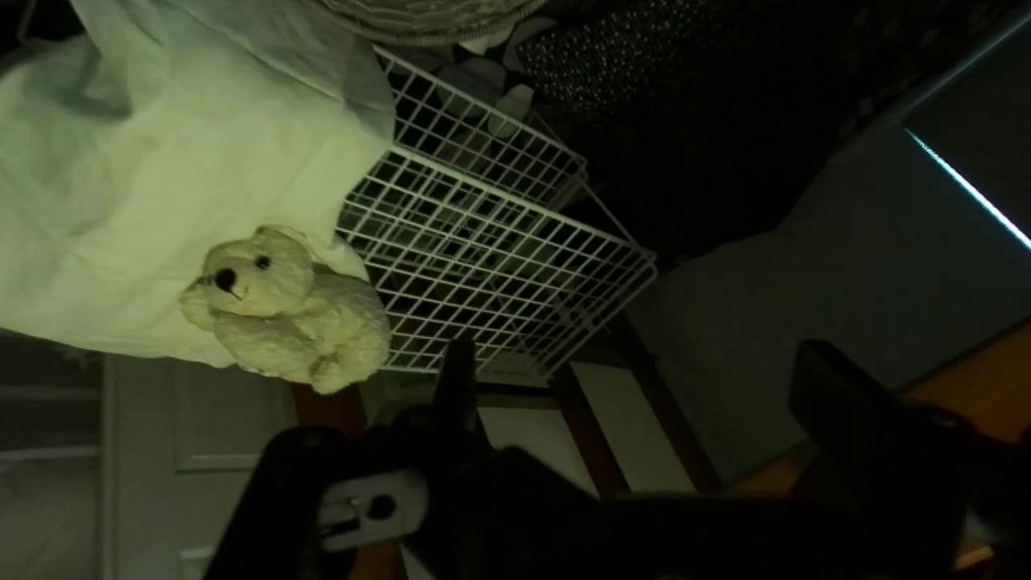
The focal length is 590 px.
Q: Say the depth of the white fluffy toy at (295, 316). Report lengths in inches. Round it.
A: I'd say 17 inches.
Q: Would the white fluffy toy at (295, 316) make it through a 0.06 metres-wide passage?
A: no
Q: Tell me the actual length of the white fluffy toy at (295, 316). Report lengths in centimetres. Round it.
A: close to 16 centimetres
